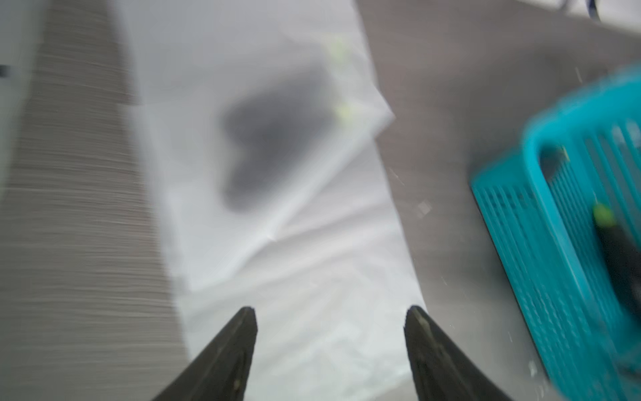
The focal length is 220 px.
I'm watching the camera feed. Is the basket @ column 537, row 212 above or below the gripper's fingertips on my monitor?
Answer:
In the camera image, the basket @ column 537, row 212 is above the gripper's fingertips.
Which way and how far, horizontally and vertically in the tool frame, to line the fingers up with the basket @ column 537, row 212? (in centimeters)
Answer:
You'd move 19.7 centimeters right and 2.2 centimeters down.
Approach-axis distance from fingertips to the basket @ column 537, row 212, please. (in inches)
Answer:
About 4.6 inches along the axis.
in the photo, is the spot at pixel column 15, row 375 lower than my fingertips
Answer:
Yes.
